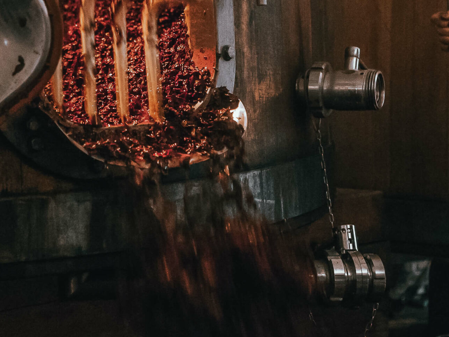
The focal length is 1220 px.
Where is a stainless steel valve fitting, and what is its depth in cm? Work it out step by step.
Location: (342, 86)
Edges: (297, 90), (384, 83)
Apparent size = √((384 − 297)² + (90 − 83)²) = 87 px
Real size ≈ 14.6 cm
Depth = focal length × real size / apparent size = 1220 × 14.6 / 87 = 204.7 cm
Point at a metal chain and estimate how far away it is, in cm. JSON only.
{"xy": [335, 231], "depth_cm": 203.0}
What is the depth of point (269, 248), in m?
1.898
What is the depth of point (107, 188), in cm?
182.9
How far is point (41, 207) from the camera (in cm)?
178.8
